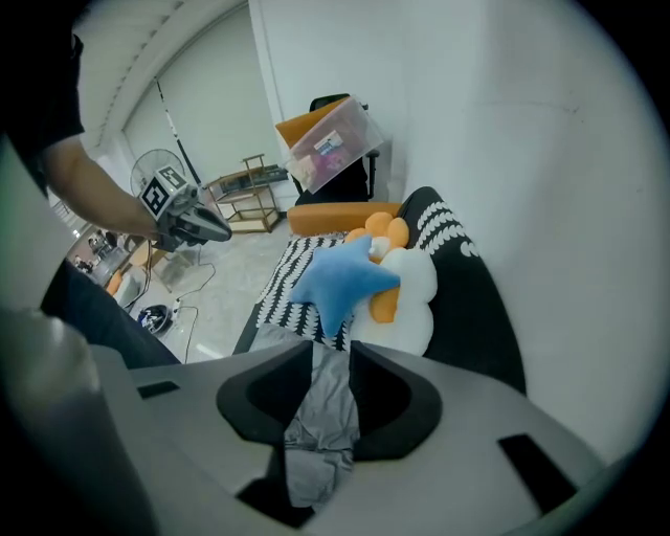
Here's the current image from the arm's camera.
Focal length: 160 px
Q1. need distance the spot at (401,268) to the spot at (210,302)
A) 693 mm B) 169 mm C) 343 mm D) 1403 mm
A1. D)

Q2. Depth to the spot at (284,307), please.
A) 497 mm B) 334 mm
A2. A)

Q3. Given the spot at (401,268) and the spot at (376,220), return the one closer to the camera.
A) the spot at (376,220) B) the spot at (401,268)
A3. B)

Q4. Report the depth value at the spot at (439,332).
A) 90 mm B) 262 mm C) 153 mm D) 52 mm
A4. B)

